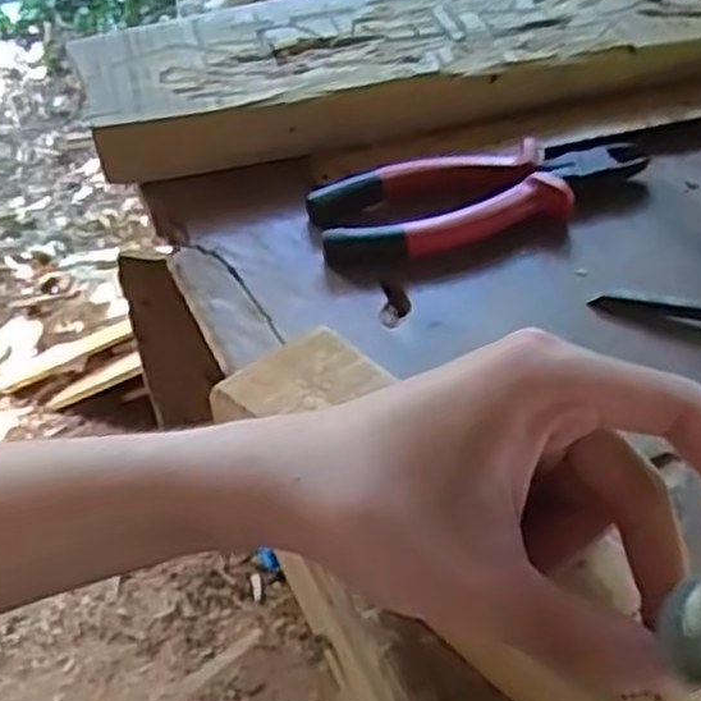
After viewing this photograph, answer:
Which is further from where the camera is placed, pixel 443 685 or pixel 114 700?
pixel 114 700

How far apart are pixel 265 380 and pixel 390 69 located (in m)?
0.238

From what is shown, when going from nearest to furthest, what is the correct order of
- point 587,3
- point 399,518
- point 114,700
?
point 399,518 < point 587,3 < point 114,700

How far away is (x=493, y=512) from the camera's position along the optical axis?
0.806 ft

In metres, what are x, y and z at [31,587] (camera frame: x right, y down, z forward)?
(-0.112, 0.083, 0.320)

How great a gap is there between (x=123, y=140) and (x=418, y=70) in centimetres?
17.1

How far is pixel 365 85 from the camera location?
491 mm

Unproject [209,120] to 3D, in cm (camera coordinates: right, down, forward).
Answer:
(-7.7, -12.5, 47.6)

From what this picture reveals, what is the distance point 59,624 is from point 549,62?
3.082 ft

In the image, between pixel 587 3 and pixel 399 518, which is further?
pixel 587 3

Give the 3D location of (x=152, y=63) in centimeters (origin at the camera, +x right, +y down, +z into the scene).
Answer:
(-11.4, -16.5, 50.3)

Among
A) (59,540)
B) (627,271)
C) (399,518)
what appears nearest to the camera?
(399,518)

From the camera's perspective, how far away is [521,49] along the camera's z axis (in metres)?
0.513

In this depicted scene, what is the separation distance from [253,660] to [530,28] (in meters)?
0.823

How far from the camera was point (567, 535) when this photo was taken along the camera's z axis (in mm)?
277

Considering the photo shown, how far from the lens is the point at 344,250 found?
17.48 inches

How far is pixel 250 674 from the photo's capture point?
1.070 m

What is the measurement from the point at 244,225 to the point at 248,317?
75mm

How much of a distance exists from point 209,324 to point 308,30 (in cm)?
21.7

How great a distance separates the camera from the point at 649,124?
515mm

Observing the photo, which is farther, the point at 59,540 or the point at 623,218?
the point at 623,218

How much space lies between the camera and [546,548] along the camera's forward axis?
278mm

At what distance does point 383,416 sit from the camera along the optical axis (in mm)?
266
